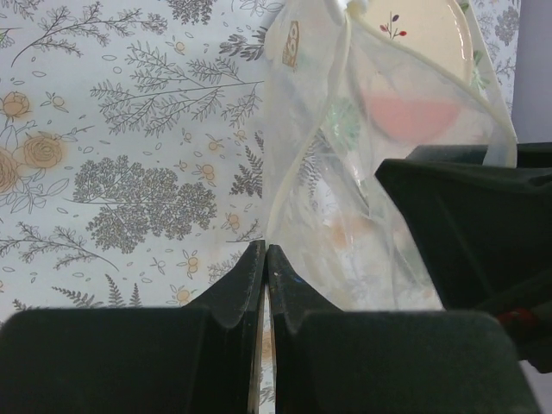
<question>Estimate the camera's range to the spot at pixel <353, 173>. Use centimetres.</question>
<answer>Approx. 42.4 centimetres.</answer>
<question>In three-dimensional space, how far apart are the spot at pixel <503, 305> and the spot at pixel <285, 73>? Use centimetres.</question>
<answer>Approx. 31.6 centimetres.</answer>
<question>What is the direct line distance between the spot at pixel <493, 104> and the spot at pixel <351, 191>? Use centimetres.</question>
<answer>Approx. 31.3 centimetres.</answer>
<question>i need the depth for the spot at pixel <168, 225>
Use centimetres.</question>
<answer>Approx. 33.4 centimetres.</answer>
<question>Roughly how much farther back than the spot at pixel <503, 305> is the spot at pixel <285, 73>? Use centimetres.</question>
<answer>Approx. 24.9 centimetres.</answer>
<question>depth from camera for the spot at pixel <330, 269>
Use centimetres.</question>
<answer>Approx. 43.1 centimetres.</answer>
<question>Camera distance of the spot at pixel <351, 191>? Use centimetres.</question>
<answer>Approx. 42.6 centimetres.</answer>
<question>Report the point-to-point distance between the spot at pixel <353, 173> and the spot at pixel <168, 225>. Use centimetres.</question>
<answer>Approx. 23.1 centimetres.</answer>
